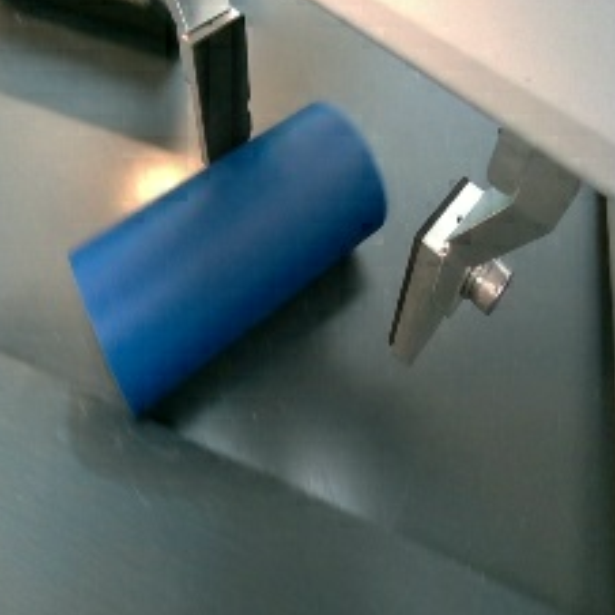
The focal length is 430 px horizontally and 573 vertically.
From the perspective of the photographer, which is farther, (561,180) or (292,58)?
(292,58)

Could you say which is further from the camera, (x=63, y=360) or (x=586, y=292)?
(x=586, y=292)

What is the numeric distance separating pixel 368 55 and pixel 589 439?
16.6 centimetres

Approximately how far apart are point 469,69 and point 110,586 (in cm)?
9.9

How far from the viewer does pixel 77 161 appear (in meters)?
0.18

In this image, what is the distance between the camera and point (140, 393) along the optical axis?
0.12 metres

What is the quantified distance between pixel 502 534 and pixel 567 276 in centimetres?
8.8

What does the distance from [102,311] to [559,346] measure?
0.531 feet

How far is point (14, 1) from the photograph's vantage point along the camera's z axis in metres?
0.23

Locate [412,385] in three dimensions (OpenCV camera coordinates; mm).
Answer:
(38, 21, 155)

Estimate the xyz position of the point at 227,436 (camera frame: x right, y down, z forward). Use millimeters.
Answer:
(-27, 33, 143)

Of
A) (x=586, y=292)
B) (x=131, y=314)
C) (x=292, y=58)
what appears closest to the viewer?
(x=131, y=314)

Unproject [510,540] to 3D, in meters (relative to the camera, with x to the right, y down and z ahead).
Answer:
(0.065, 0.056, 0.137)

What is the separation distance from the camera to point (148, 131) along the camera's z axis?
19.4 centimetres

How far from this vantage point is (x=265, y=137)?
0.491 ft

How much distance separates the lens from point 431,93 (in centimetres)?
21.5

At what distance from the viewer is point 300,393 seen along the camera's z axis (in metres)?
0.15

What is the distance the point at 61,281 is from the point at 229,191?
0.08 m

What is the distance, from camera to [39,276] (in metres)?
0.16

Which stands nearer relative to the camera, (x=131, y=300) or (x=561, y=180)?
(x=561, y=180)

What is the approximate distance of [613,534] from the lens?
5.48 inches

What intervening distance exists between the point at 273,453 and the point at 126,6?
0.16 m

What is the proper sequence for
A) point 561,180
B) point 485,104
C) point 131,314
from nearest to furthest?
point 485,104
point 561,180
point 131,314
